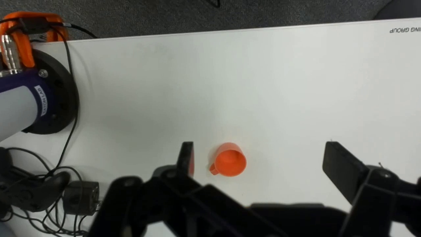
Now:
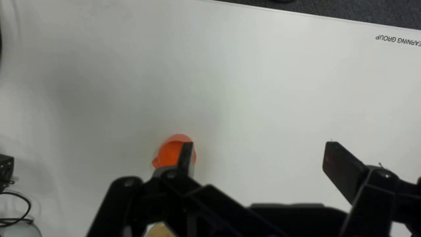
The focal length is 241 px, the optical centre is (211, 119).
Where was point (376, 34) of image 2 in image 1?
[390, 28]
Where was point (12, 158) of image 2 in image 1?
[97, 183]
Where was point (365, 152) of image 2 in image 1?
[397, 131]
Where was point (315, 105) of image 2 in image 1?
[343, 98]
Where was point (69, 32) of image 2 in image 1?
[128, 78]
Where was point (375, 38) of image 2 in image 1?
[390, 32]
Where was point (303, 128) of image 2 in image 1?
[336, 120]
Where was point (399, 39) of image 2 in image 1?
[412, 29]
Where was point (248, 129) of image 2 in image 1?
[286, 129]
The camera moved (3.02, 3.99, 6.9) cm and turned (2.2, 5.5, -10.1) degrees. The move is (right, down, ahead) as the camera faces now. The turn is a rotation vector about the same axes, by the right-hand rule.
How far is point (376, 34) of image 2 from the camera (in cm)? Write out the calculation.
In image 1: (390, 28)
Lens distortion: small
With the camera's turn undone = (390, 28) rotated by (-2.2, -5.5, 10.1) degrees = (366, 72)
Shift in y = 72 − 34 = 38 px
Pixels from centre = 72 − 119 = -47 px
Depth = (focal length × move down − pixels from centre × move ahead) ÷ shift = (241 × 3.99 − (-47) × 6.9) ÷ 38 = (961.59 − (-324.3)) ÷ 38 = 1285.89 ÷ 38 = 33.8 cm
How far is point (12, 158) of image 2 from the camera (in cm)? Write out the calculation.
In image 1: (97, 183)
Lens distortion: small
With the camera's turn undone = (97, 183) rotated by (-2.2, -5.5, 10.1) degrees = (55, 172)
Shift in x = 55 − 12 = 43 px
Pixels from centre = 55 − 211 = -156 px
Depth = (focal length × move right − pixels from centre × move ahead) ÷ shift = (241 × 3.02 − (-156) × 6.9) ÷ 43 = (727.82 − (-1076.4)) ÷ 43 = 1804.22 ÷ 43 = 42.0 cm
